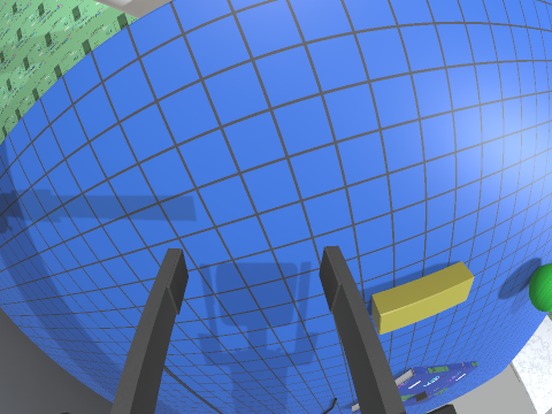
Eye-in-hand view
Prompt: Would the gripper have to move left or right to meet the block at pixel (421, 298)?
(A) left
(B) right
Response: B

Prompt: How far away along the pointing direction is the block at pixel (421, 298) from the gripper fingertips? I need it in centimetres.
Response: 1.9cm.

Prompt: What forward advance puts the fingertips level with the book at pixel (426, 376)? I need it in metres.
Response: 0.016m.

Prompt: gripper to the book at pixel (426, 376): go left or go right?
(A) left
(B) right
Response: B

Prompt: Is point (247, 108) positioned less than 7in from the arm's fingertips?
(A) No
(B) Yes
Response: B

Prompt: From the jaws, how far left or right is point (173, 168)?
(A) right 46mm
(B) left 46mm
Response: B

